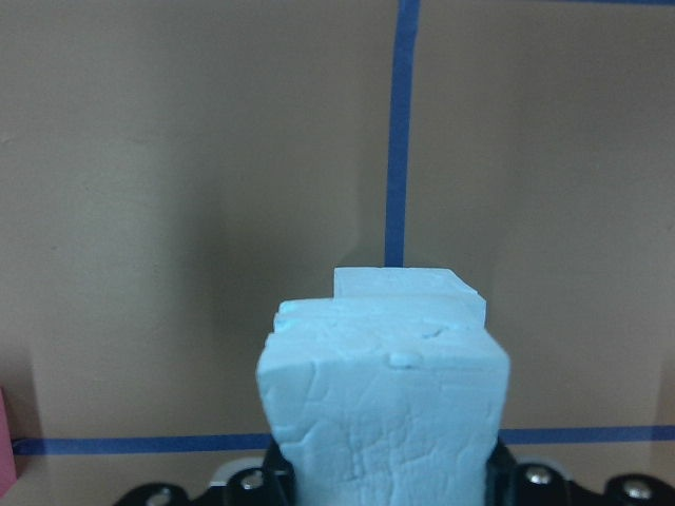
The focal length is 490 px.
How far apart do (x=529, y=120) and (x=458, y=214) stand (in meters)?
0.058

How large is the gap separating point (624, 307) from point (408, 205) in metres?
0.134

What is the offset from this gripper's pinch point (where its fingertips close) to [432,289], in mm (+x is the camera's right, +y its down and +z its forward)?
(32, -41, 76)

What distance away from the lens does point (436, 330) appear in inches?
5.48

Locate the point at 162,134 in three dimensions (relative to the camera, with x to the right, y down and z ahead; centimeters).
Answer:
(-8.7, -5.9, 23.9)

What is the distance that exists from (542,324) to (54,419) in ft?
0.895

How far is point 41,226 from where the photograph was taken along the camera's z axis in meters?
0.246

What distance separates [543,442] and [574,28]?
0.224m

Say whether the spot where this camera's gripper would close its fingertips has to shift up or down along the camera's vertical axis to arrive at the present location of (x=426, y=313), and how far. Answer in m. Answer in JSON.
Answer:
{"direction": "up", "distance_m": 0.039}

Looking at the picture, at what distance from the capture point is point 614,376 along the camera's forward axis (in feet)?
0.911

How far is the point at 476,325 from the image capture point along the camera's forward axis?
0.470 ft

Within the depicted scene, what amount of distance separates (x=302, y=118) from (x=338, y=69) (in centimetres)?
2.9

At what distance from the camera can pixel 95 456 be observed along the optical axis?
273 millimetres

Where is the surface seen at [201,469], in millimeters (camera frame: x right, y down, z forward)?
(-79, 122, 278)

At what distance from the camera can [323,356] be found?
0.126 metres

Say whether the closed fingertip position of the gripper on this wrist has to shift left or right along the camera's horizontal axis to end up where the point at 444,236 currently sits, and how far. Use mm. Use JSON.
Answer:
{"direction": "right", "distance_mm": 42}

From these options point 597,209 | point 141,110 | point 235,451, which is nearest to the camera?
point 141,110

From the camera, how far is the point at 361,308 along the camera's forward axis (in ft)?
0.515

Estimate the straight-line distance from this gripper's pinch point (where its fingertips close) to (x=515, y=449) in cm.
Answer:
16.3

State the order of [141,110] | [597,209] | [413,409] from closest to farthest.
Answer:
[413,409] → [141,110] → [597,209]

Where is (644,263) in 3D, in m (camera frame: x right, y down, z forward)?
(0.165, 0.004, 0.264)

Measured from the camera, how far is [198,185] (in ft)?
0.803

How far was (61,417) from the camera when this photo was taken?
0.878ft

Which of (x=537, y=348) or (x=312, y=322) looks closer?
(x=312, y=322)

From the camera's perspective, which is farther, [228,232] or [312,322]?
[228,232]

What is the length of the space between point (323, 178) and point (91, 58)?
12.3 centimetres
